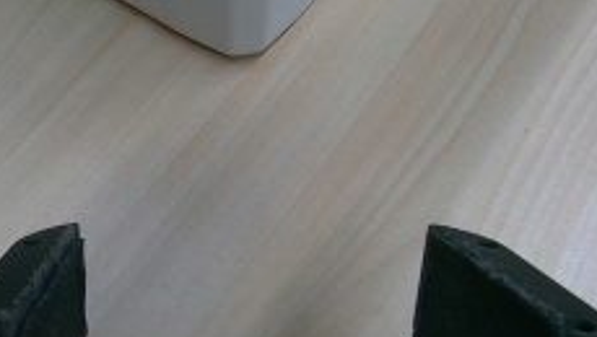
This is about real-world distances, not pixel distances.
Question: how far point (351,73) from point (3,133)
Answer: Straight line: 11.4 cm.

Question: What's the depth of point (380,76) in this frame?
Answer: Roughly 19.3 cm.

Question: Tell me whether point (224,244) is closer to the camera than point (351,73).
Answer: yes

